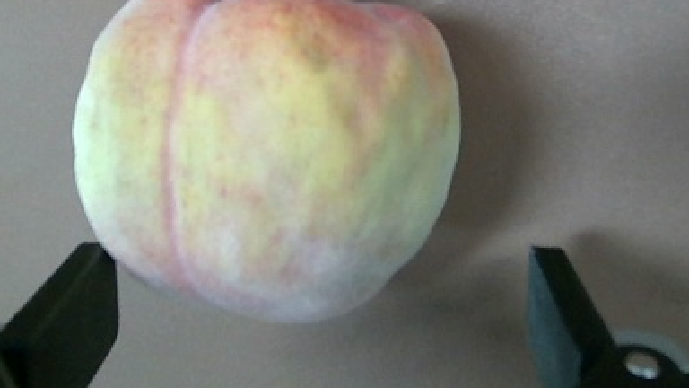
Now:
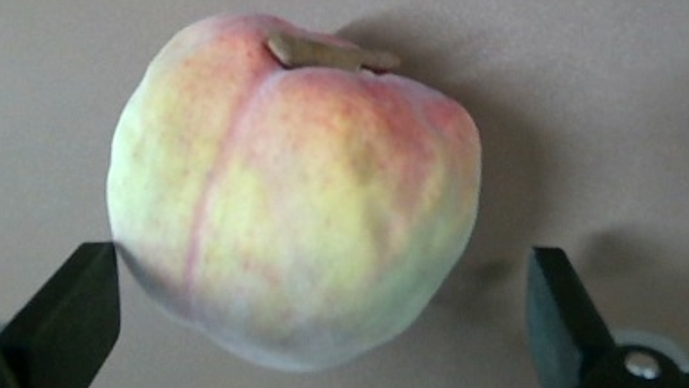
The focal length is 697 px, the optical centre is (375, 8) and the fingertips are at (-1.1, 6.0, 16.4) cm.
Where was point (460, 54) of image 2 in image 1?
[442, 1]
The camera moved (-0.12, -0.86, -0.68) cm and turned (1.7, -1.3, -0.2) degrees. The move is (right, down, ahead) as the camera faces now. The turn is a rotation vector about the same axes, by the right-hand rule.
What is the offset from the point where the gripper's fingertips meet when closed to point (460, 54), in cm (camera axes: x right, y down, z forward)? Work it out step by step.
Same point in image 1: (442, 1)
Lens distortion: small
Without the rotation = (442, 1) rotated by (-1.7, 1.3, 0.2) degrees = (458, 22)
Parallax in y = 22 - 54 = -32 px
Pixels from centre = 22 - 8 = 14 px
Depth = (focal length * move down - pixels from centre * move ahead) / parallax = (697 * (-0.86) - 14 * (-0.68)) / (-32) = (-599.42 - (-9.52)) / (-32) = -589.9 / (-32) = 18.4 cm
Right of the camera = (x - centre x) * depth / focal length = (460 - 375) * 18.4 / 697 = 2.2 cm
Down from the camera = (y - centre y) * depth / focal length = (54 - 8) * 18.4 / 697 = 1.2 cm
Offset = (right, down, depth) - fingertips = (2.2, 1.2, 18.4) - (-1.1, 6.0, 16.4) = (3.3, -4.8, 2.0) cm
Would the fingertips close on that exact spot? no
